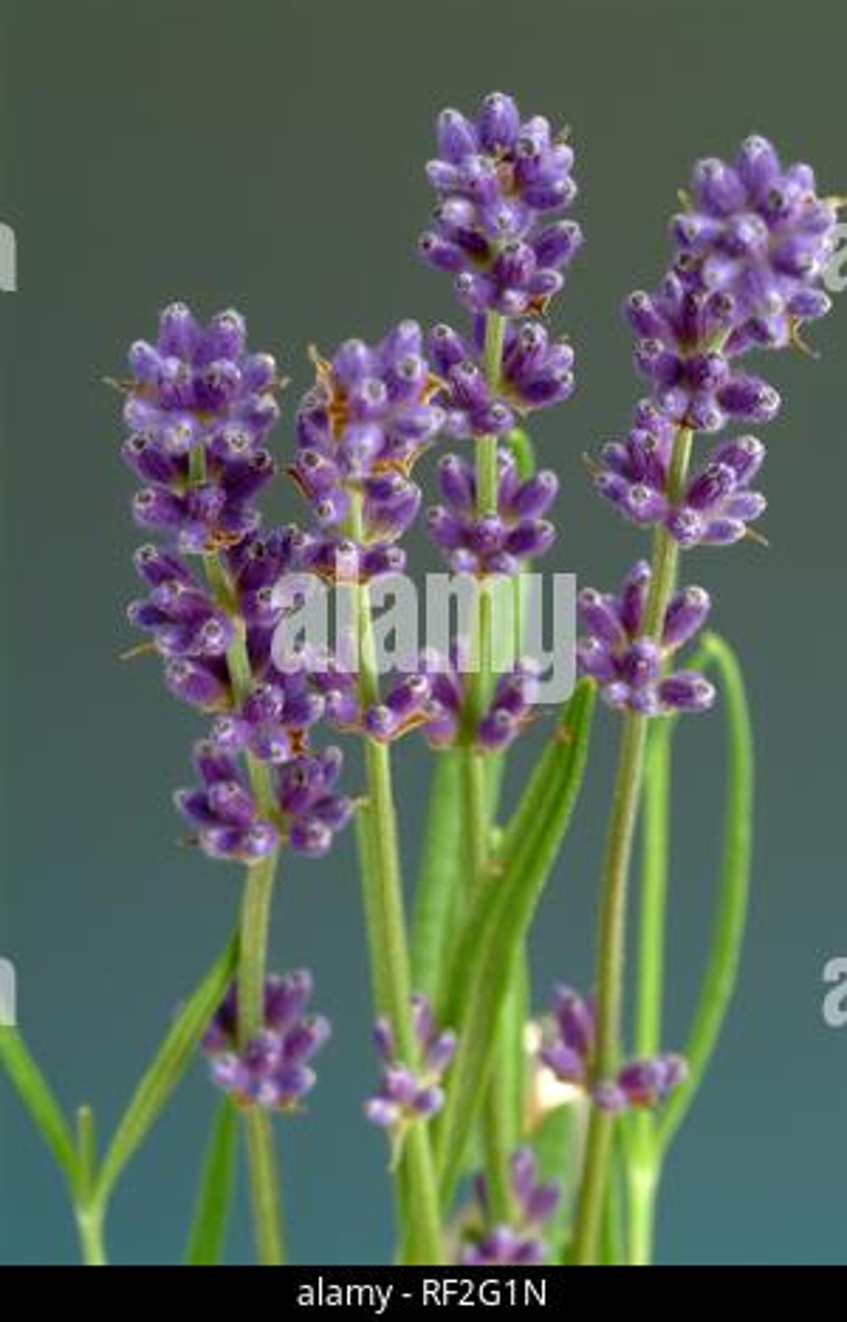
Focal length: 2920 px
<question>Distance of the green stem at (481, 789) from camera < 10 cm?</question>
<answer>No</answer>
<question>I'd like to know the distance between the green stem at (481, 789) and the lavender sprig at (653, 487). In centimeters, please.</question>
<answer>4.3</answer>
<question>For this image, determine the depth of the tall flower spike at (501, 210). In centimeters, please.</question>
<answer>24.7</answer>
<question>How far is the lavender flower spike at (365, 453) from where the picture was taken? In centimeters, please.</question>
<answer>23.8</answer>
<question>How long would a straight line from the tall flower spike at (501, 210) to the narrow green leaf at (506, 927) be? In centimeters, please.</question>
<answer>7.2</answer>
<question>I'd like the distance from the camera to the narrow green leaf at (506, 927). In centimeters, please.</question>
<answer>28.0</answer>
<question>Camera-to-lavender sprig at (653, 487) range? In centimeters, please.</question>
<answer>25.3</answer>
